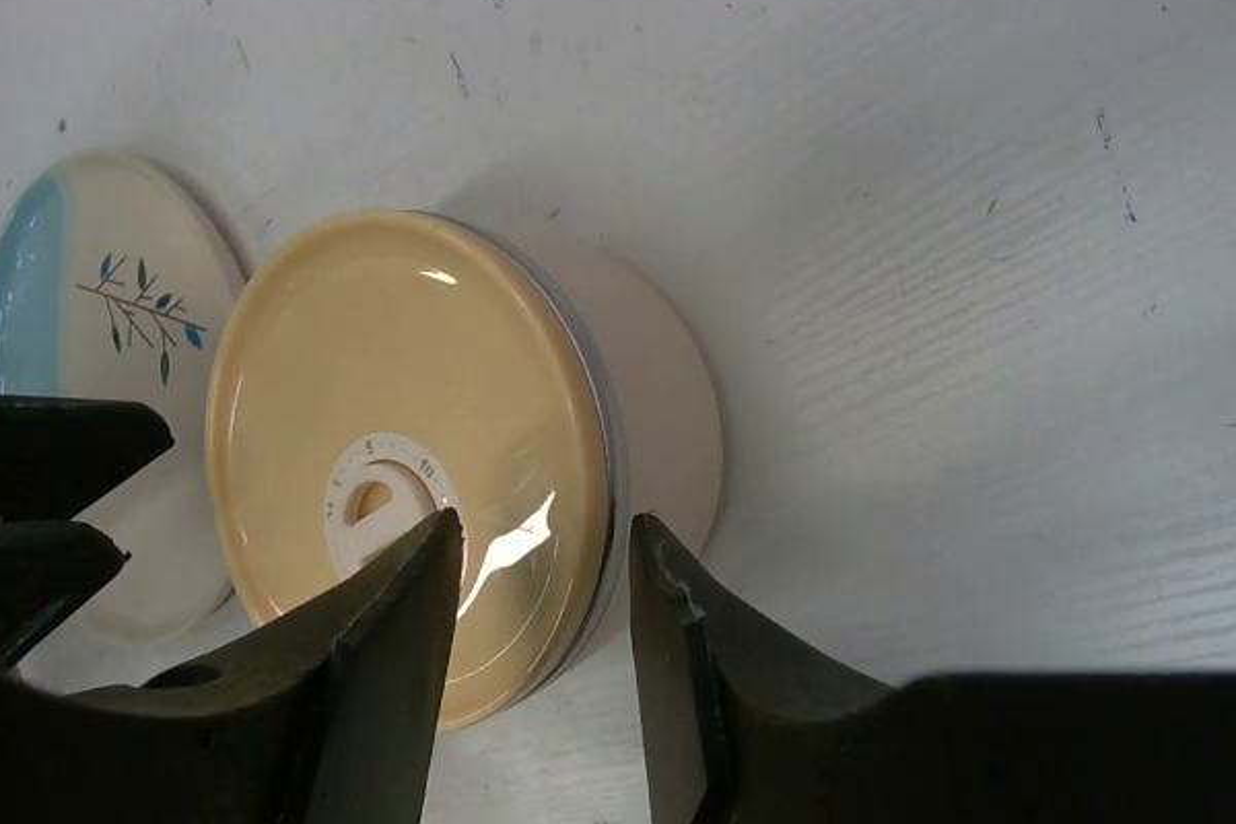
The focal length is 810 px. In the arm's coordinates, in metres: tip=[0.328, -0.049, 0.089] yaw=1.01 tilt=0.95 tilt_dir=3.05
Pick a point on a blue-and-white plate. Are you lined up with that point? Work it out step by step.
Blue-and-white plate: at (93, 307)
Where the gripper would land if it went straight down: (553, 529)
Error right in the picture ≈ -0.276 m
Error up in the picture ≈ 0.058 m
Picture right, in the arm's axes = (cos(yaw), sin(yaw)) = (cos(1.01), sin(1.01)) = (0.532, 0.847)
Picture up, in the arm's axes = (-sin(yaw), cos(yaw)) = (-0.847, 0.532)
Move = error right * picture right + error up * picture up = -0.276 * (0.532, 0.847) + 0.058 * (-0.847, 0.532) = (-0.196, -0.203) m
Target = tip + move = (0.328, -0.049) + (-0.196, -0.203) = (0.132, -0.252) m
Distance to move = sqrt((-0.196)^2 + (-0.203)^2) = 0.282 m
Lined up (within 0.02 m)? 0.282 >= 0.02, so no
